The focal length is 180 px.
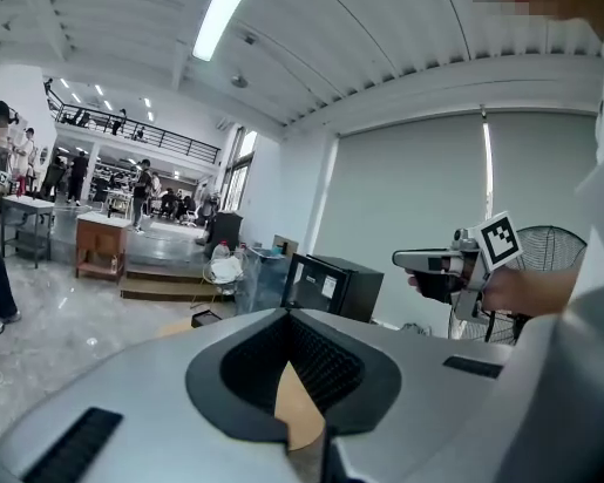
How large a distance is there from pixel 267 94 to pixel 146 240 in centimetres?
329.1

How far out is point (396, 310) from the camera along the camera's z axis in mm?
1519

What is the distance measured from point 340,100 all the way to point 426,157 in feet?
4.20

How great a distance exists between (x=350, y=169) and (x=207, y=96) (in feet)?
7.51

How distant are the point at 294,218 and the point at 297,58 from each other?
193.1 centimetres

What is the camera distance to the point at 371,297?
105.0 cm

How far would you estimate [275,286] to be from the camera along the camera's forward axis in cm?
206.7

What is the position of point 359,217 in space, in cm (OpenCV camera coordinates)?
(63.8, -25.9, 190.7)

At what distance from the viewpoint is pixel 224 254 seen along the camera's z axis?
2458 millimetres

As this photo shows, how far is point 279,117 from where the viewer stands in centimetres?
253.9

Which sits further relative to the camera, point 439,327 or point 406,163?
point 406,163

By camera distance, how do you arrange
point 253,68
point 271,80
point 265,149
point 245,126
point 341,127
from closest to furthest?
point 253,68 < point 271,80 < point 341,127 < point 245,126 < point 265,149

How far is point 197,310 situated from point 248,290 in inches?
25.56

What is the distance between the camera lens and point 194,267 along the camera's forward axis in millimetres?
2452

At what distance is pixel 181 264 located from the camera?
7.730 ft

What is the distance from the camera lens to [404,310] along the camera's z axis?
4.839 feet

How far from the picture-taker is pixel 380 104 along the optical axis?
1.48 m

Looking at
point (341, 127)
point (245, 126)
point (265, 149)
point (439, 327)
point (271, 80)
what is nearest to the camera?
point (439, 327)

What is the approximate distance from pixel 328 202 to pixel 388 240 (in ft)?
3.05

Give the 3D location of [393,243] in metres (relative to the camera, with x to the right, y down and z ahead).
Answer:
(0.874, 0.029, 1.610)

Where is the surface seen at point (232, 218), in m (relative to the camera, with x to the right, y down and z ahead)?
(-1.252, -0.401, 3.039)

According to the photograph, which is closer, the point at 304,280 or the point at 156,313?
the point at 304,280

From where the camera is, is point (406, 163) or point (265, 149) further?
point (265, 149)
